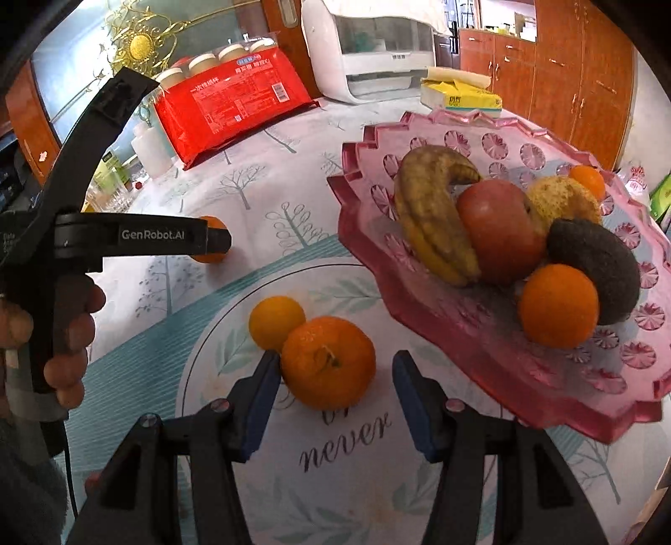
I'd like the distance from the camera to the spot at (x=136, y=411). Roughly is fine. around 13 cm
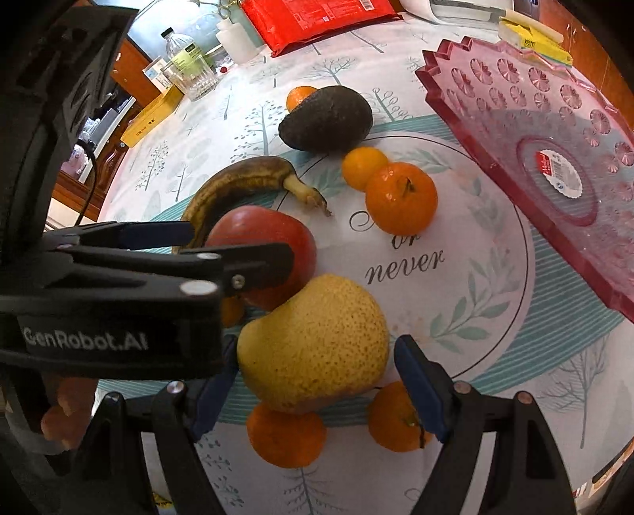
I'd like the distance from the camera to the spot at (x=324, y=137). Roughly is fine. around 16 cm
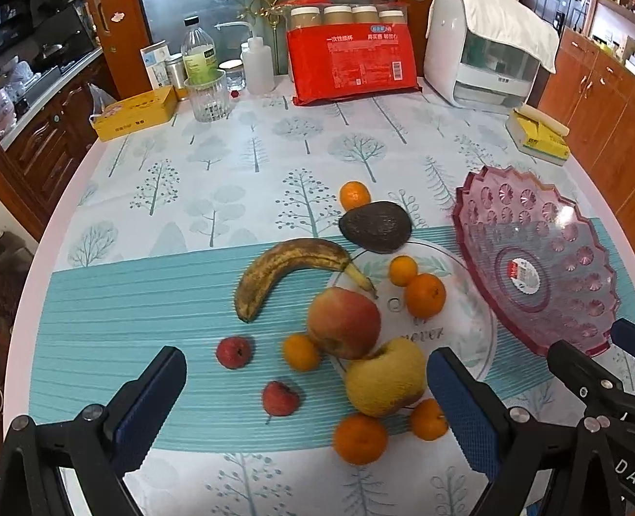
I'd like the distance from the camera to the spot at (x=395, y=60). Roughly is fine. around 50 cm
